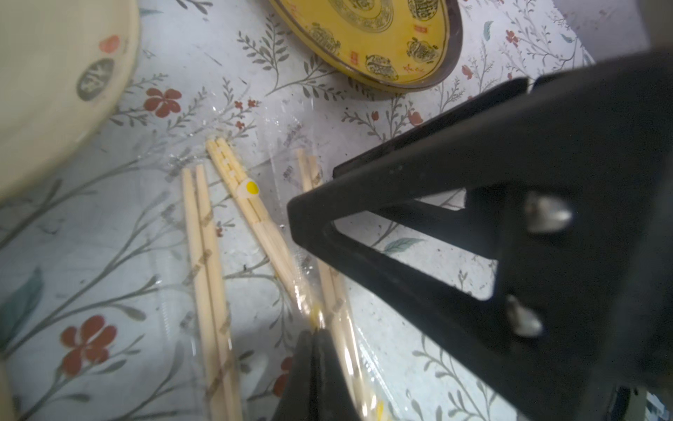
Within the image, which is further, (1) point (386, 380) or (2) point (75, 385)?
(1) point (386, 380)

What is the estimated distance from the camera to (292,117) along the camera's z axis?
12.1cm

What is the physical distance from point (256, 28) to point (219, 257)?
11.2 cm

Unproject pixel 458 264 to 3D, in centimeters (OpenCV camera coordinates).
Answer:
(8.2, 3.2, 14.0)

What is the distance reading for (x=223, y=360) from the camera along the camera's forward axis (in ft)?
0.280

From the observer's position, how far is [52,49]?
0.281 ft

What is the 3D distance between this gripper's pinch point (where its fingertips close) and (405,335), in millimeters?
47

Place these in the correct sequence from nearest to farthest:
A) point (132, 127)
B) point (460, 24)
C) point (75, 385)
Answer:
point (75, 385) → point (132, 127) → point (460, 24)

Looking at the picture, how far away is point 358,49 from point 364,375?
0.171 metres

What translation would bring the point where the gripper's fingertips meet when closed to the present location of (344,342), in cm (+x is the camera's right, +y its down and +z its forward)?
(1.0, 0.5, 0.7)

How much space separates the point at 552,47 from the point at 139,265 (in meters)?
0.449

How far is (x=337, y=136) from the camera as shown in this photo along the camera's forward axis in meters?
0.129

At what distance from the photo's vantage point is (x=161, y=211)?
0.295ft

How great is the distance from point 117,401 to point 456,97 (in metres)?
0.251

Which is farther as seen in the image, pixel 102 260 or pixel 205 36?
pixel 205 36

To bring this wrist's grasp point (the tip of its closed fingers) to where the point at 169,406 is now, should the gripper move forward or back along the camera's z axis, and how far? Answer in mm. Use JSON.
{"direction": "back", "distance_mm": 17}

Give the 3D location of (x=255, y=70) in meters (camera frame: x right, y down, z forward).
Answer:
(-0.033, -0.065, 0.119)

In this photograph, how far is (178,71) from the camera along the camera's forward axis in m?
0.105

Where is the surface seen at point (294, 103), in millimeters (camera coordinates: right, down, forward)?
(-14, -51, 123)

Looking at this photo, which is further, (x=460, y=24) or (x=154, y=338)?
(x=460, y=24)

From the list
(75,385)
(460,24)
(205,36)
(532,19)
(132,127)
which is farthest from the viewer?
(532,19)

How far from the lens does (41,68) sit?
84 mm

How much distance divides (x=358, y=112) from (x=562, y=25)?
1.262ft

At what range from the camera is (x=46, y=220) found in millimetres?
78

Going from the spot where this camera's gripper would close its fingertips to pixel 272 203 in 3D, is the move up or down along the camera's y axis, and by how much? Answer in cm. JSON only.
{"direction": "up", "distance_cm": 5.2}

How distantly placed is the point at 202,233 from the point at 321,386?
0.066 metres

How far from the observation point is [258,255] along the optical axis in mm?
98
